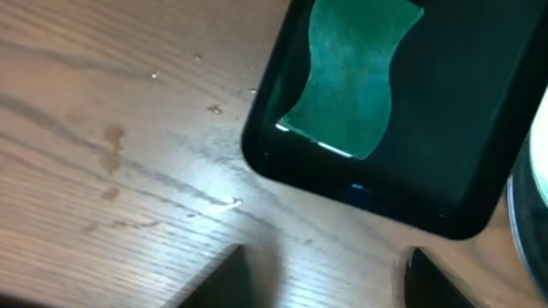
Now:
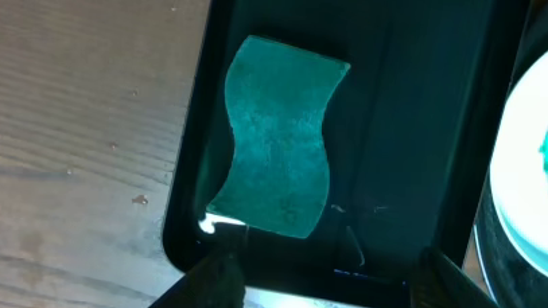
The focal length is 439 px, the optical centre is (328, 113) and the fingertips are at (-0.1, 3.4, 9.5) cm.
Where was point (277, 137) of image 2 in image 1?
[353, 65]
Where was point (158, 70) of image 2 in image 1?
out of view
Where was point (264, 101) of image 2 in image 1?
[345, 31]
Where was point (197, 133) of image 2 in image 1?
[281, 53]
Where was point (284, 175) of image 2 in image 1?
[354, 100]
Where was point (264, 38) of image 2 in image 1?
out of view
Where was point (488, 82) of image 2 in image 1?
[543, 43]
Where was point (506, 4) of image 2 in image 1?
out of view
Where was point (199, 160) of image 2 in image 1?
[275, 78]
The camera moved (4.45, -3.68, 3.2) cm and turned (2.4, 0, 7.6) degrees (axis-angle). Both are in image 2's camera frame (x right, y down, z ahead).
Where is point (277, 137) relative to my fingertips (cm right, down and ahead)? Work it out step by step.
Match in image 1: (353, 65)
Lens distortion: small
Without the rotation = (353, 65) rotated by (-2.4, 0, -7.6) degrees = (348, 81)
Disparity in x = 348 - 277 = 71 px
Pixels from centre = 348 - 328 = 20 px
Depth = (focal length · move right - pixels from centre · move ahead) / disparity = (439 · 4.45 - 20 · 3.2) / 71 = (1953.55 - 64) / 71 = 1889.55 / 71 = 26.6 cm
Right of the camera = (x - centre x) · depth / focal length = (277 - 328) · 26.6 / 439 = -3.1 cm
Down from the camera = (y - centre y) · depth / focal length = (137 - 113) · 26.6 / 439 = 1.5 cm
From the fingertips = (right, down, depth) - fingertips = (-3.1, 1.5, 26.6) - (-0.1, 3.4, 9.5) = (-3.0, -1.9, 17.1) cm
Between the fingers? no
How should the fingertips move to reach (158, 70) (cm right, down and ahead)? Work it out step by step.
Match in image 1: out of view, so can't triangulate
Estimated depth ≈ 28.9 cm
Right of the camera = (x - centre x) · depth / focal length = (158 - 328) · 28.9 / 439 = -11.2 cm
Down from the camera = (y - centre y) · depth / focal length = (70 - 113) · 28.9 / 439 = -2.8 cm
From the fingertips = (right, down, depth) - fingertips = (-11.2, -2.8, 28.9) - (-0.1, 3.4, 9.5) = (-11.1, -6.2, 19.4) cm
Between the fingers? no
